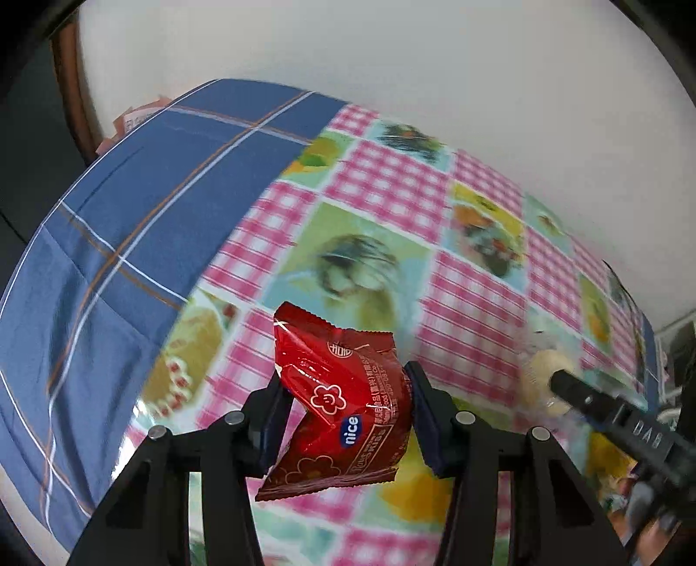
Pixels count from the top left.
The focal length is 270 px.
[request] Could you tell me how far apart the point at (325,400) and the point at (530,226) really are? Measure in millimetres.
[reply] about 371 millimetres
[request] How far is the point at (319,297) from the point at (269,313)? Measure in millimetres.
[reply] about 41 millimetres
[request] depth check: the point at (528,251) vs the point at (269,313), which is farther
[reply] the point at (528,251)
